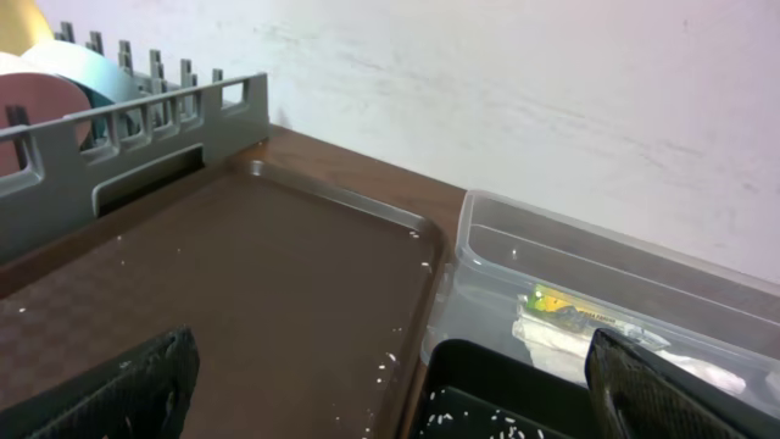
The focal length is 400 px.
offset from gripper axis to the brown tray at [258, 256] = 0.12 m to the left, then 0.12 m down
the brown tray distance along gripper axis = 0.25 m
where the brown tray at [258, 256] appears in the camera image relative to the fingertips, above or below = above
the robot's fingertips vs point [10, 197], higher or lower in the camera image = lower
